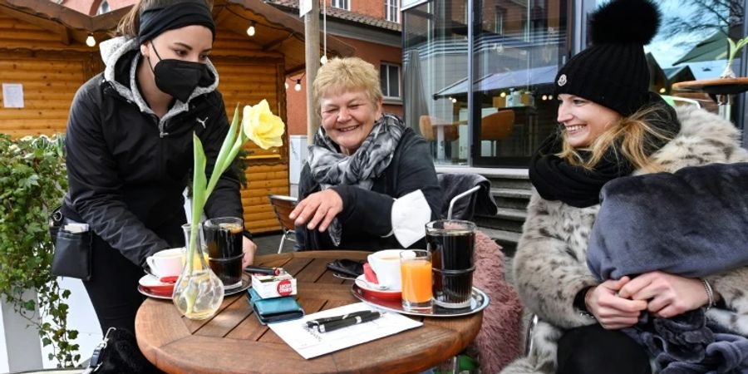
Longest side of the glass of orange juice at (415,278) — how long? Answer in centimetres. Format: JSON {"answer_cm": 10}
between the gray scarf at (356,162) and the glass vase at (197,281) which is further from camera
Format: JSON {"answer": "gray scarf"}
how wide the glass of orange juice at (415,278) is? Answer in centimetres. Format: JSON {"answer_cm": 5}
Quick check: width of the glass vase at (197,281)? Answer in centimetres. Format: JSON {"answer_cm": 8}
How long is the glass vase at (197,281), measured along its longest visible side? Answer in centimetres. Format: JSON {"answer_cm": 16}
In this picture, how far from the camera is the black pen at (336,318)? Answer in centimetres. Format: JSON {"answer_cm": 94}
